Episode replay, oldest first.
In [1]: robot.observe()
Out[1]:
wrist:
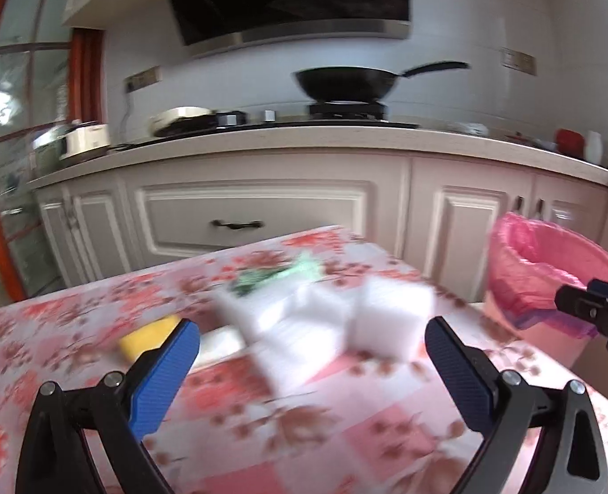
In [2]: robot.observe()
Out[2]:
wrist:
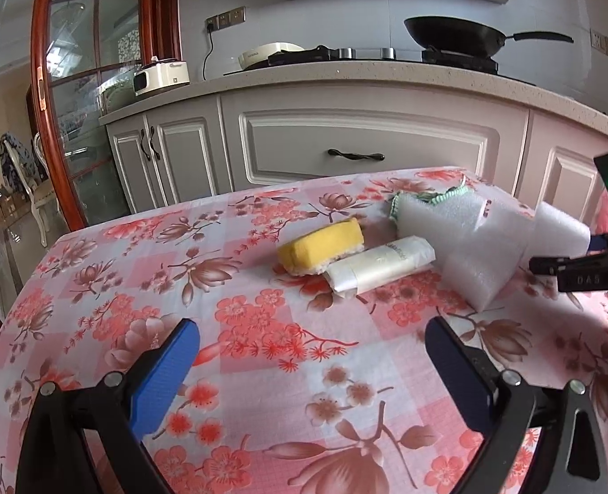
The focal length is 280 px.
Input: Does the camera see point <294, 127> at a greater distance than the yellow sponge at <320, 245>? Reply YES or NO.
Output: YES
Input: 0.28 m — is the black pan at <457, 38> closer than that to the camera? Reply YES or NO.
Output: NO
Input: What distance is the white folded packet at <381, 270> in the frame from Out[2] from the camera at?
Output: Depth: 0.204 m.
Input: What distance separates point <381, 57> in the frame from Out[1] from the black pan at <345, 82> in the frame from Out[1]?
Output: Looks like 0.423 m.
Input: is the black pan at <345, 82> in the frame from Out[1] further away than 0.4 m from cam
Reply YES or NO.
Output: YES
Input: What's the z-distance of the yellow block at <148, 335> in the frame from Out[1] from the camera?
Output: Approximately 0.220 m.
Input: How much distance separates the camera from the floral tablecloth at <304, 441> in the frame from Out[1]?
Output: Roughly 0.170 m.
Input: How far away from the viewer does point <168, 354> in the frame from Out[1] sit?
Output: Its depth is about 0.085 m.
